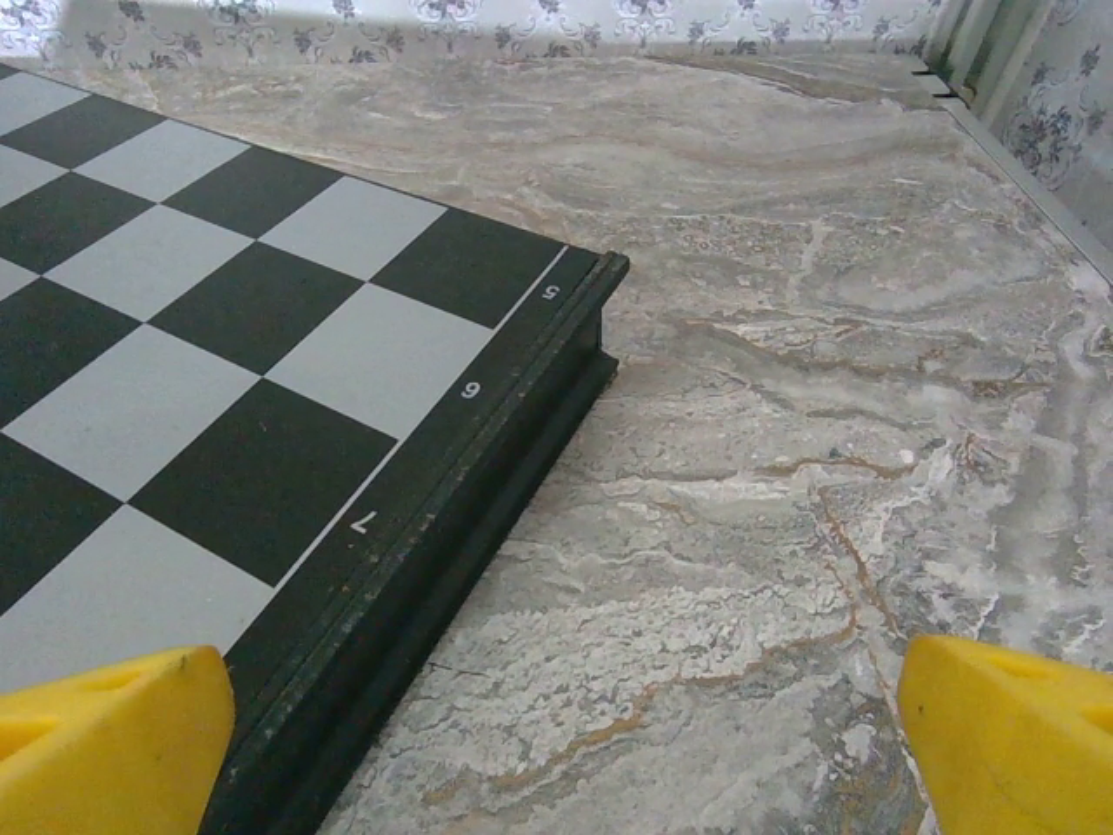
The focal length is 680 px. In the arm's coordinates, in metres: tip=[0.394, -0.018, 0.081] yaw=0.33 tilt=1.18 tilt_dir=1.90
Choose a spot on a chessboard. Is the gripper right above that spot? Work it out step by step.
Chessboard: pixel (261, 400)
Spot straight below the gripper: (564, 796)
Gap right in the picture ≈ -0.068 m
Gap up in the picture ≈ 0.072 m
Picture right, in the arm's axes = (cos(yaw), sin(yaw)) = (cos(0.33), sin(0.33)) = (0.946, 0.324)
Picture up, in the arm's axes = (-sin(yaw), cos(yaw)) = (-0.324, 0.946)
Move = gap right × picture right + gap up × picture up = -0.068 × (0.946, 0.324) + 0.072 × (-0.324, 0.946) = (-0.088, 0.046) m
Target = tip + move = (0.394, -0.018) + (-0.088, 0.046) = (0.306, 0.028) m
Length of the move = √((-0.088)² + 0.046²) = 0.099 m
Lined up (within 0.02 m)? 0.099 ≥ 0.02, so no
